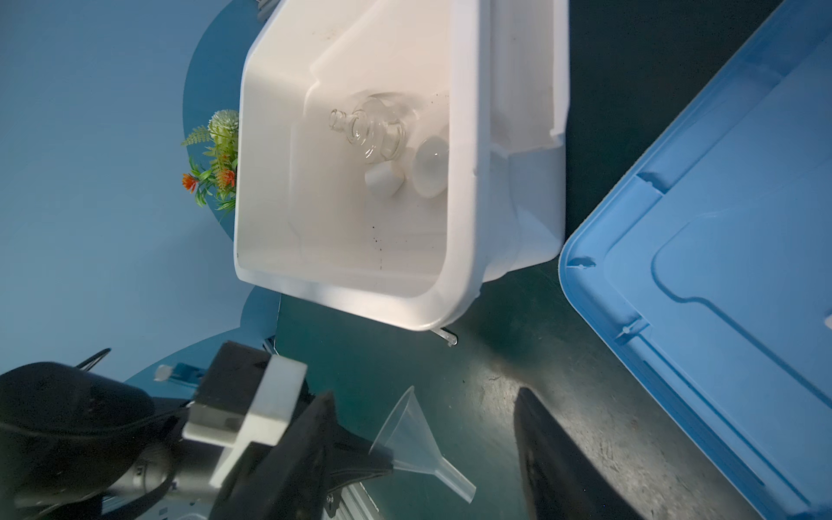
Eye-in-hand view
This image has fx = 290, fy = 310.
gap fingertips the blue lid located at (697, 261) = 0.201 m
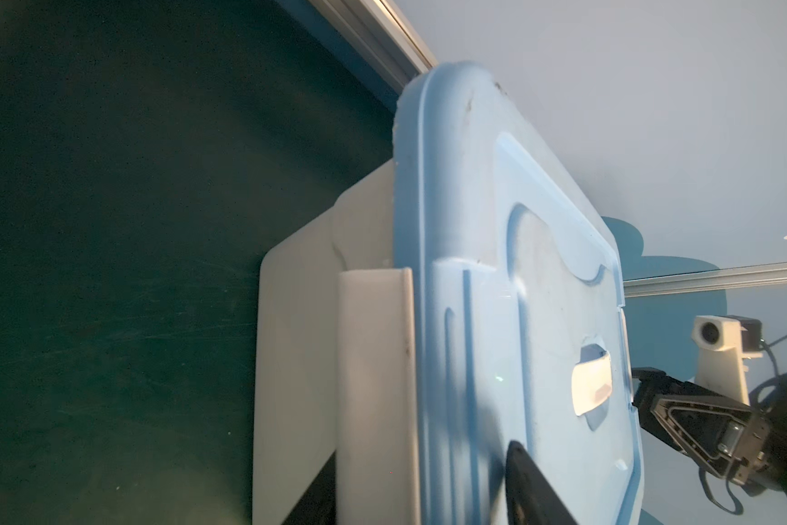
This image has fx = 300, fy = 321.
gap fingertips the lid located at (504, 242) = 0.071 m
